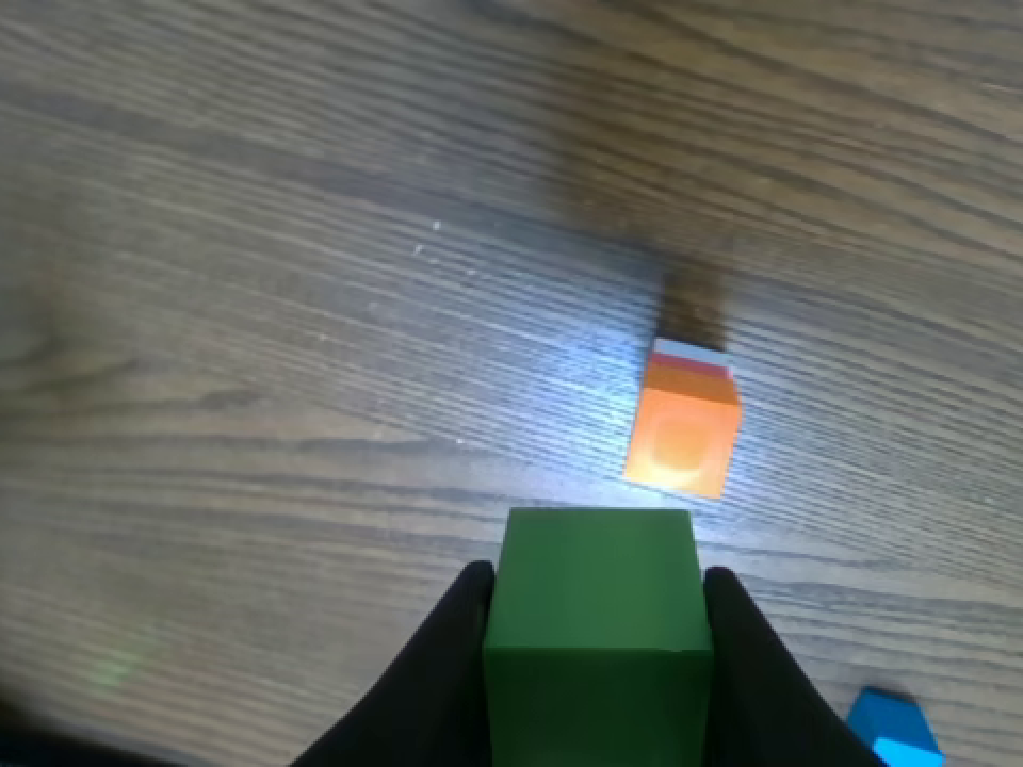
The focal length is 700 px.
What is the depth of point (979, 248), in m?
0.231
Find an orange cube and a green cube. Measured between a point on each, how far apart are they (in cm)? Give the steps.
Orange cube: pixel (689, 414), depth ≈ 20.4 cm
Green cube: pixel (599, 629), depth ≈ 7.7 cm
Offset in the image plane ≈ 3.4 cm
Depth offset = 20.4 - 7.7 = 12.7 cm
Straight-line distance = sqrt(offset in the image plane^2 + depth offset^2) = sqrt(3.4^2 + 12.7^2) = 13.1 cm
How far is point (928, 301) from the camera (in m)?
0.237
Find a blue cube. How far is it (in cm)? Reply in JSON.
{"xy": [887, 723], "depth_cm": 26.6}
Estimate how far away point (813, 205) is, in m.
0.232
